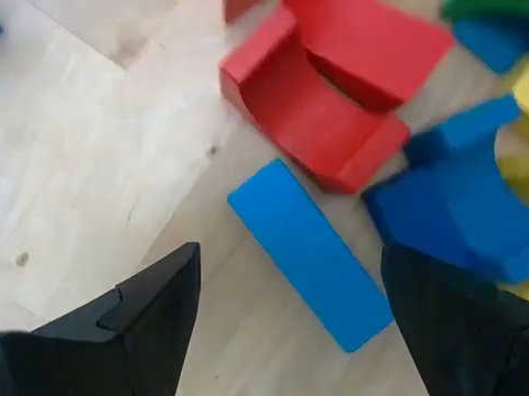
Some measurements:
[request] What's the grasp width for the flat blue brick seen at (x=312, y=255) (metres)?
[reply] 0.024 m.
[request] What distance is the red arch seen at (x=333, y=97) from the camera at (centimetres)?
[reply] 12.8 cm.
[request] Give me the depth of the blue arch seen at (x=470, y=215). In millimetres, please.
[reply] 133 mm.
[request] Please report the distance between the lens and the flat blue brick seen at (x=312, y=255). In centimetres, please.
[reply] 12.5 cm.
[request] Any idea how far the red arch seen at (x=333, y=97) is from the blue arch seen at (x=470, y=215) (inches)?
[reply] 2.7 in.
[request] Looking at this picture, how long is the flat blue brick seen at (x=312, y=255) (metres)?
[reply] 0.072 m.
